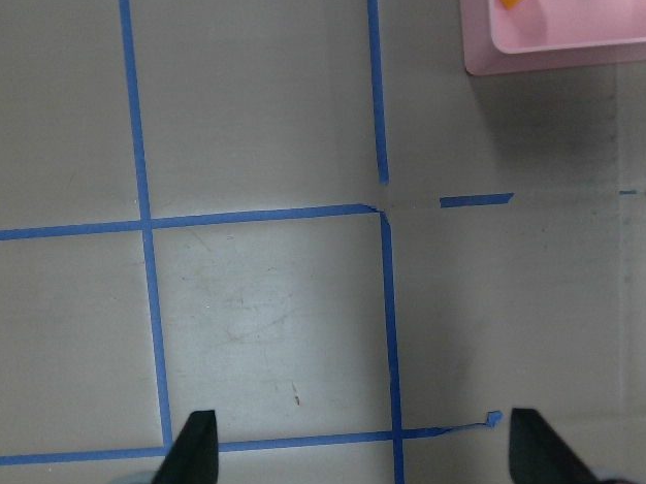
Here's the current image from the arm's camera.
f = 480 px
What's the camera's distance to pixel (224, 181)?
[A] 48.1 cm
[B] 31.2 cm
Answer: A
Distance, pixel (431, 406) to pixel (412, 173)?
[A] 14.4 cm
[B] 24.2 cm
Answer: B
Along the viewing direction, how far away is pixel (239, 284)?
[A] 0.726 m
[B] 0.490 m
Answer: B
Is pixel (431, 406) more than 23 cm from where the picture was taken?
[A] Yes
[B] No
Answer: A
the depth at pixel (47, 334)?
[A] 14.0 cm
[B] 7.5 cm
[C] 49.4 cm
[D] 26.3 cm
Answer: C
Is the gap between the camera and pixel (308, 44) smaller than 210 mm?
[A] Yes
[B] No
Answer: B
